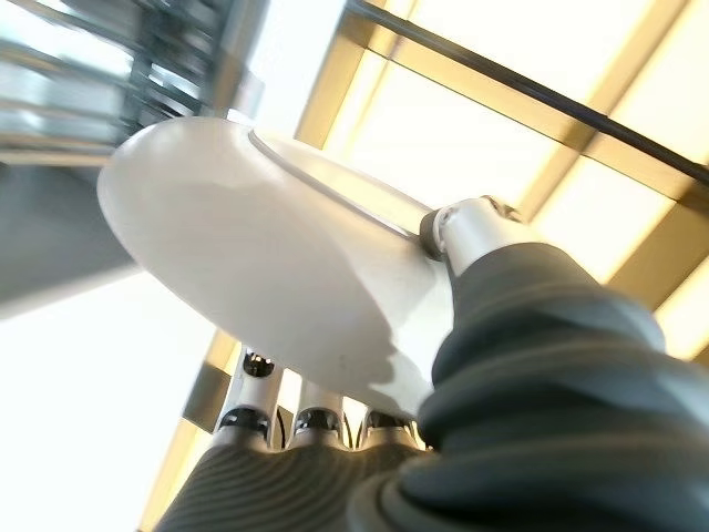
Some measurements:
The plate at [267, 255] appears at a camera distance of 8.3 cm.
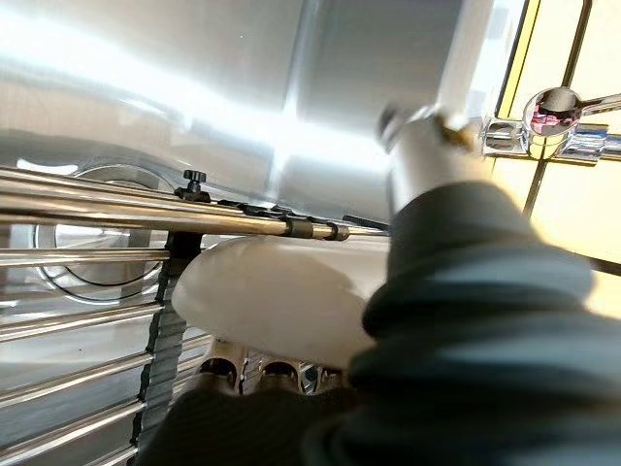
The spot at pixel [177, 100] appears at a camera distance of 27.6 cm.
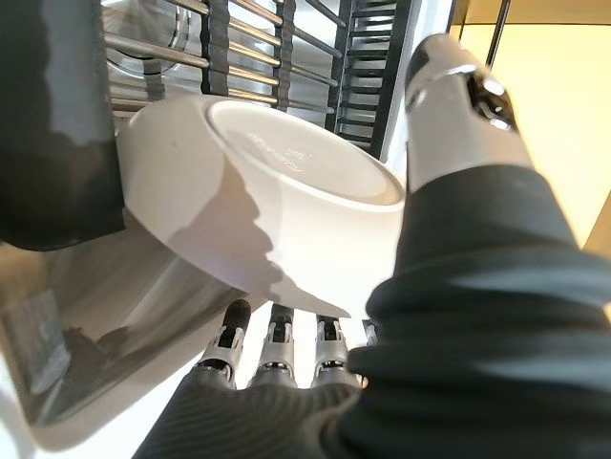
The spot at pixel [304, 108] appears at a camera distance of 31.2 cm.
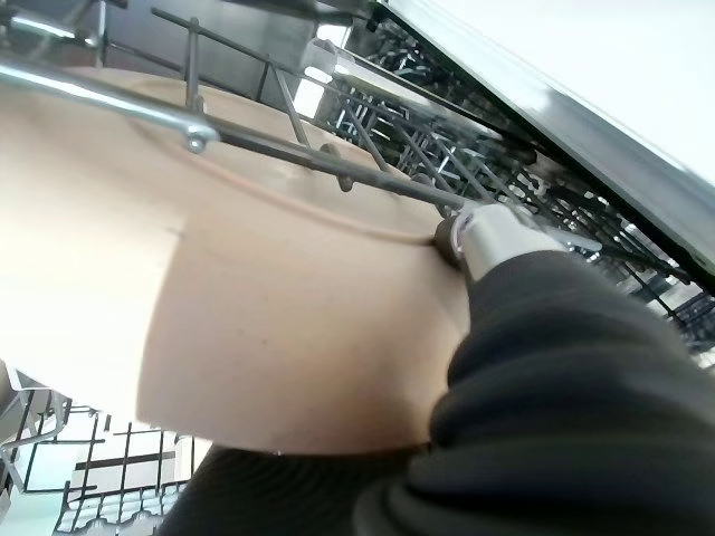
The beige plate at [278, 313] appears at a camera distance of 7.7 cm.
